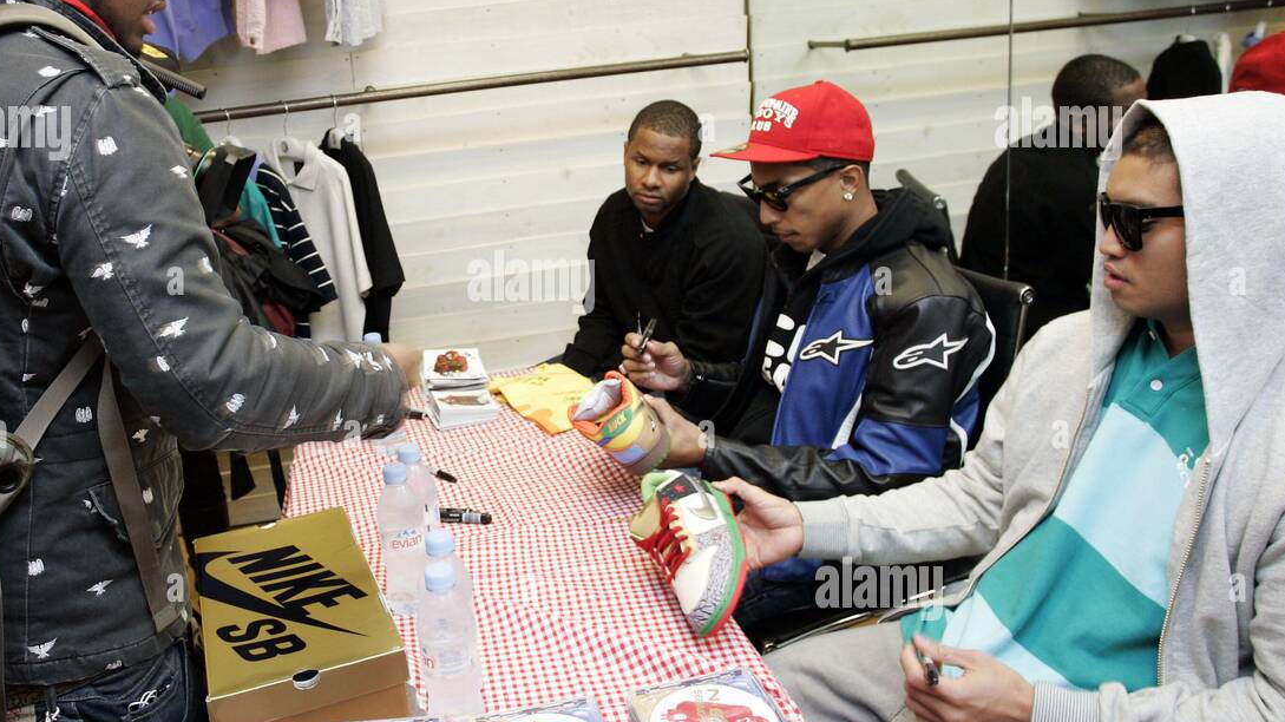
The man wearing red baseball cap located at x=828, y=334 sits 70.8 inches from the camera.
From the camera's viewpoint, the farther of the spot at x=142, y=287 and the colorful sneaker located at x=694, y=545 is the colorful sneaker located at x=694, y=545.
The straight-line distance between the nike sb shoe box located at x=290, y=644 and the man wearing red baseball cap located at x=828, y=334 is 39.8 inches.
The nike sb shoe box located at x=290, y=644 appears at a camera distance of 45.9 inches.
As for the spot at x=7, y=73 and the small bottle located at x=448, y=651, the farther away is the small bottle located at x=448, y=651.
